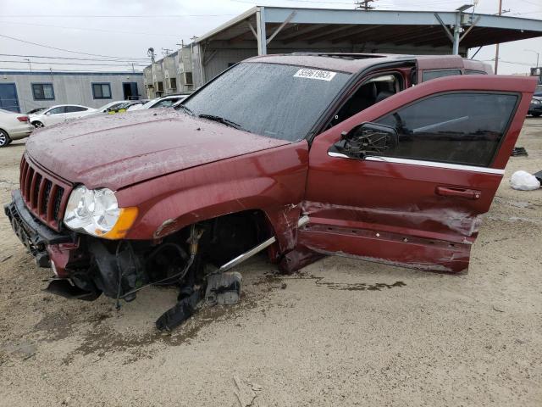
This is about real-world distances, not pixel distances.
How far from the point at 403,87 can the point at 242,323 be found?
2.27m

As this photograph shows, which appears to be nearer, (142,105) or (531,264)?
(531,264)

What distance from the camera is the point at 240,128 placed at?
10.2 ft

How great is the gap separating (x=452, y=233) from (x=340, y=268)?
3.13 ft

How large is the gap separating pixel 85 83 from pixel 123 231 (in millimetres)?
41068

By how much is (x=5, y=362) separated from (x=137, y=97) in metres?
42.0

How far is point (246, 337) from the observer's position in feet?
8.64

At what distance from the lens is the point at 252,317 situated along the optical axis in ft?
9.32

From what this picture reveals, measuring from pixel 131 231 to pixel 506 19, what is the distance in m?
22.0

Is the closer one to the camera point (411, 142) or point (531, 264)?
point (411, 142)

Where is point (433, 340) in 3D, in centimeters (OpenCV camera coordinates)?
(102, 86, 263)

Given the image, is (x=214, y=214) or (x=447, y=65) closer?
(x=214, y=214)

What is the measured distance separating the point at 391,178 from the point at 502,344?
1.26 meters

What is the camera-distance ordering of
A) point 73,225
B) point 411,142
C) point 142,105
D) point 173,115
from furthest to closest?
point 142,105 → point 173,115 → point 411,142 → point 73,225

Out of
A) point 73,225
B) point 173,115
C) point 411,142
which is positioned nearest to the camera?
point 73,225

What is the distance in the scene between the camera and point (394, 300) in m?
3.09

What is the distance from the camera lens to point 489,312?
117 inches

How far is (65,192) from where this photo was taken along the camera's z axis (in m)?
2.31

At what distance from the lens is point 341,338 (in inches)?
104

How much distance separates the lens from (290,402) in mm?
2123

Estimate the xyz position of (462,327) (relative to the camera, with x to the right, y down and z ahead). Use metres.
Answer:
(1.28, 0.83, 2.77)

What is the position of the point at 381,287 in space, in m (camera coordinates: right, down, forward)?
(0.87, 0.66, 3.29)

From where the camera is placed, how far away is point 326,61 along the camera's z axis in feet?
11.4
